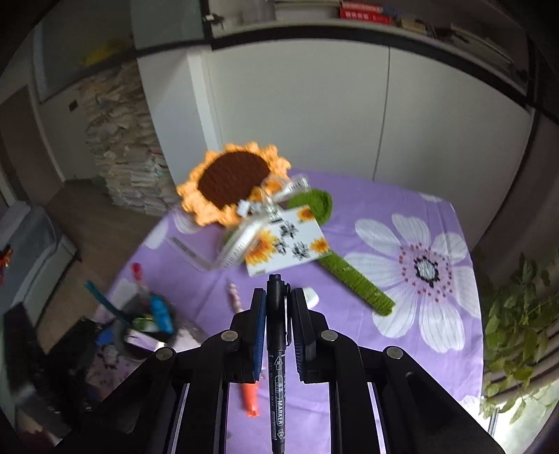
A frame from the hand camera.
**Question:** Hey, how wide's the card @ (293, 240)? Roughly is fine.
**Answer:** 93 mm wide.

